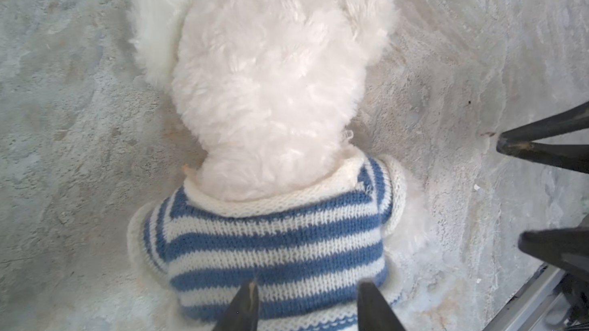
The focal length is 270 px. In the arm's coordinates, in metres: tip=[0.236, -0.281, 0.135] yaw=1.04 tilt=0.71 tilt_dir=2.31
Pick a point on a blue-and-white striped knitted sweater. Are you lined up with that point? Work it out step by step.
Blue-and-white striped knitted sweater: at (302, 240)
Where the gripper would land if lowered vertically: (288, 273)
Error right in the image ~ 0.006 m
Error up in the image ~ 0.013 m
Image right, in the arm's axes = (cos(yaw), sin(yaw)) = (cos(1.04), sin(1.04)) = (0.506, 0.862)
Image up, in the arm's axes = (-sin(yaw), cos(yaw)) = (-0.862, 0.506)
Move = error right * image right + error up * image up = 0.006 * (0.506, 0.862) + 0.013 * (-0.862, 0.506) = (-0.008, 0.012) m
Target = tip + move = (0.236, -0.281) + (-0.008, 0.012) = (0.228, -0.269) m
Distance to move = sqrt((-0.008)**2 + 0.012**2) = 0.014 m
Lined up (within 0.02 m)? 0.014 < 0.02, so yes
